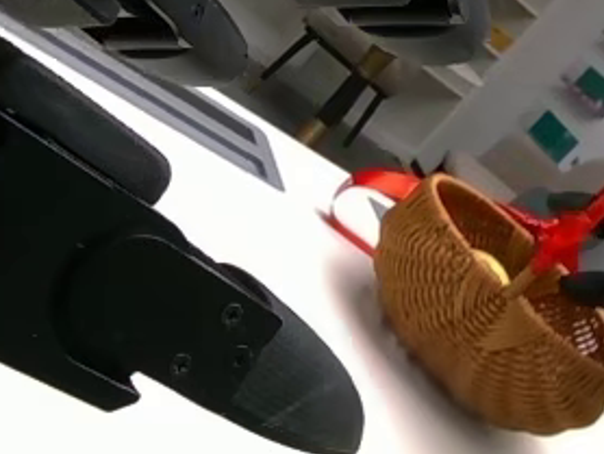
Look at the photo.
**Of the surface at [353, 311] and the surface at [229, 109], which is a longer way from the camera?**
The surface at [229, 109]

**Range to the surface at [448, 324]?**
513 millimetres

**does the surface at [5, 370] exceed 420 millimetres in distance from the camera**
No

**Distance from the surface at [598, 20] to the surface at [448, 324]?**
3479 millimetres

**Depth of the surface at [598, 20] from the viewer?**
3633 millimetres

